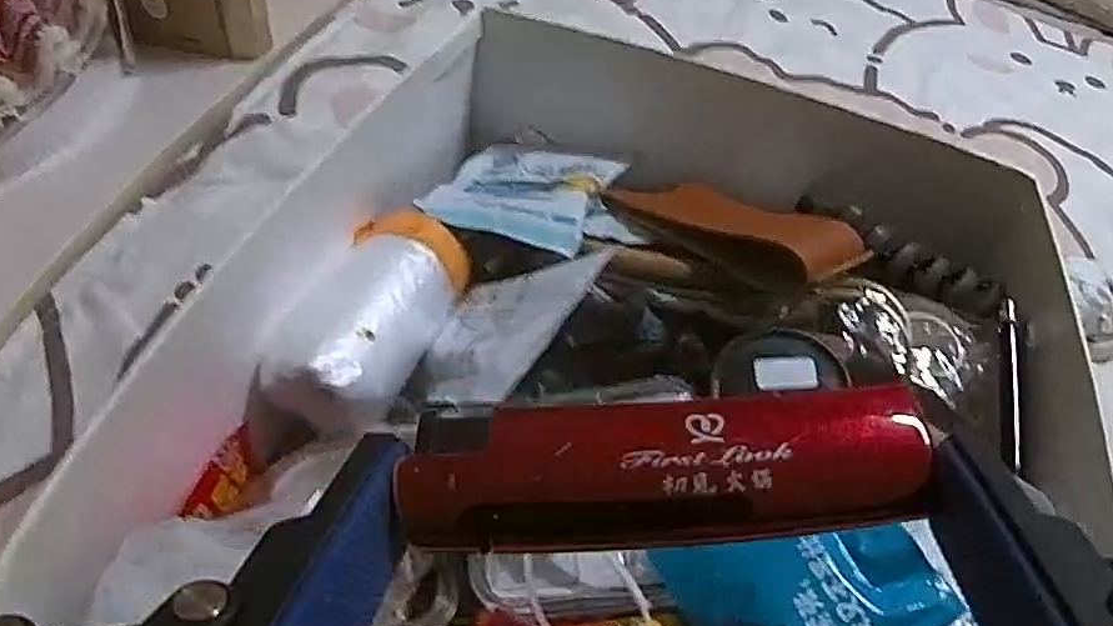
Who's closer to the camera, the red lighter near (787, 462) or the white container near (510, 73)?
1. the red lighter
2. the white container
1. the red lighter
Not the length, the width: how wide is the red lighter near (787, 462)?
1. 1.0 centimeters
2. 2.1 centimeters
3. 4.5 centimeters
2. 2.1 centimeters
Based on this photo, what's the distance between the red lighter near (787, 462) and the white container near (510, 73)?
1. 49.7 centimeters
2. 14.8 centimeters
3. 91.1 centimeters
4. 27.2 centimeters
4. 27.2 centimeters
